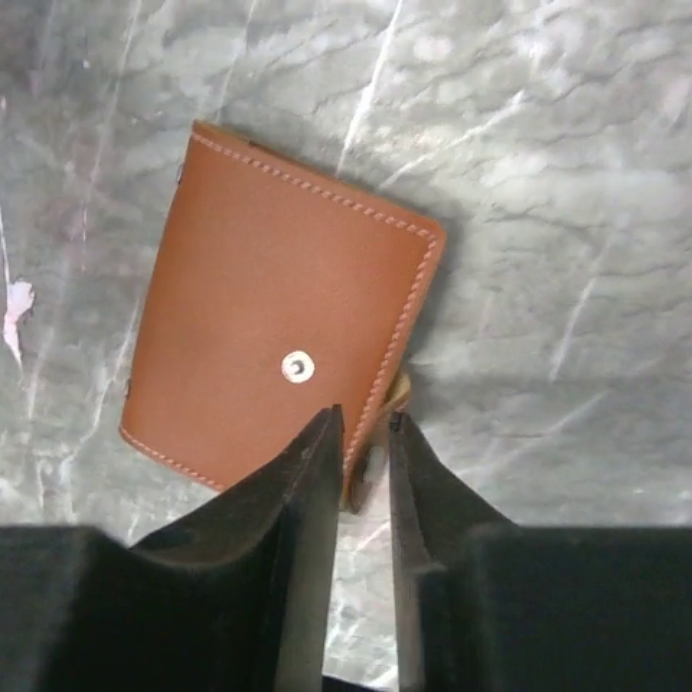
Q1. Looking at this photo, what's the depth of the tan-brown leather folding card holder at <254, 317>? In m, please. No need to be exact. Reply in plain English.
A1. Its depth is about 0.18 meters.

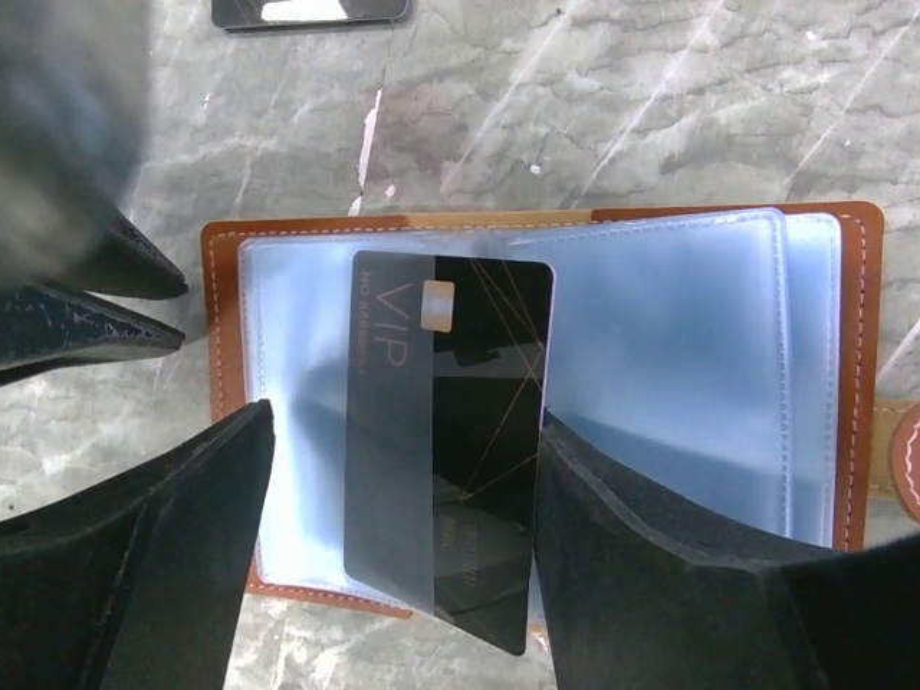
Q2. Looking at this photo, what's the depth of the tan-brown card holder at <860, 345>? In m, please. No need to be exact. Reply in plain English.
A2. Its depth is about 0.14 meters.

